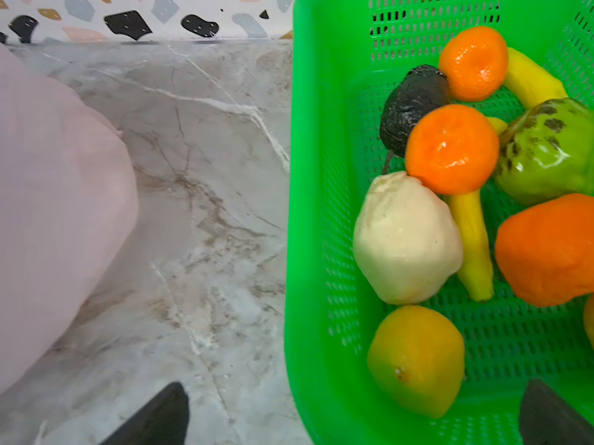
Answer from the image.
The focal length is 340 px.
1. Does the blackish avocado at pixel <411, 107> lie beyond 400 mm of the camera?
No
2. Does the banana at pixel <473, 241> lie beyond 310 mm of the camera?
No
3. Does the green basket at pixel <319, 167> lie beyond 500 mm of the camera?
No
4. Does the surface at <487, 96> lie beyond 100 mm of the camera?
Yes
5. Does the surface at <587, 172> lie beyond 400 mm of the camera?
No
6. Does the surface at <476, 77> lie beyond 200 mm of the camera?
Yes
